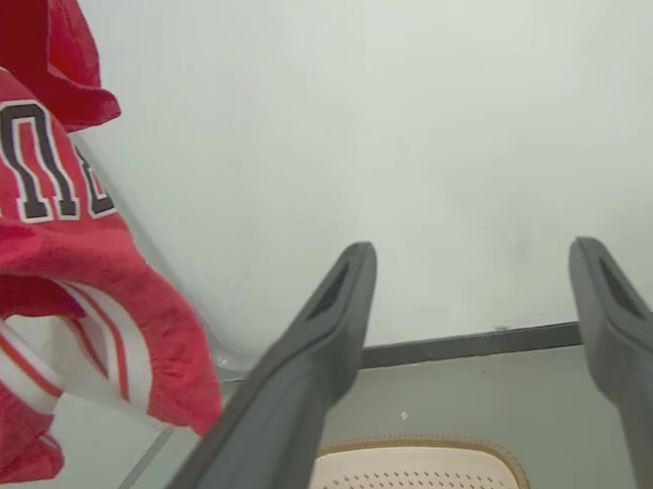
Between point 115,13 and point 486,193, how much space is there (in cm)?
51.5

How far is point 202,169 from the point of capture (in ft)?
2.510

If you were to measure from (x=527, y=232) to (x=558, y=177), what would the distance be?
9.1 centimetres

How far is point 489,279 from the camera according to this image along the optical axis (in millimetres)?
689

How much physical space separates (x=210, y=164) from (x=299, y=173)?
0.136 m

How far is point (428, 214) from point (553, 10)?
0.983 feet

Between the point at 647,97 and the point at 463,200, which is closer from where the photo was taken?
the point at 647,97

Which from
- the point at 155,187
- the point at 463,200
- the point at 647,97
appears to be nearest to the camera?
the point at 647,97

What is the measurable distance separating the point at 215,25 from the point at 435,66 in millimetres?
272

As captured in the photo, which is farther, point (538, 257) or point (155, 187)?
point (155, 187)

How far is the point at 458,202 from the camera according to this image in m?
0.635

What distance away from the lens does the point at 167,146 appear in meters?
0.762

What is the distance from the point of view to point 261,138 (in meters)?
0.696

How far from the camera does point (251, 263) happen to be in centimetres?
83.7

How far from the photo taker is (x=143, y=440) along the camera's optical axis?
819mm

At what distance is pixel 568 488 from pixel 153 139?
721 mm

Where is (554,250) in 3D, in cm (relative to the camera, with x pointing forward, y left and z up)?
(62.0, -30.7, -0.9)

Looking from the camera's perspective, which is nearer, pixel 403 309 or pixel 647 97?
pixel 647 97

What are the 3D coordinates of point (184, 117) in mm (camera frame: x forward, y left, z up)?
(725, 186, 174)

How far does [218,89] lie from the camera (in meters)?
0.677

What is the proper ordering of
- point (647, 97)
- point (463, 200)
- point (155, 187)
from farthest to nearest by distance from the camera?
point (155, 187), point (463, 200), point (647, 97)

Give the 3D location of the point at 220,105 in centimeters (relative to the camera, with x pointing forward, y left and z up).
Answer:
(69.1, 13.4, 18.4)

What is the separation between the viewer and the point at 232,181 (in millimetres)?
758
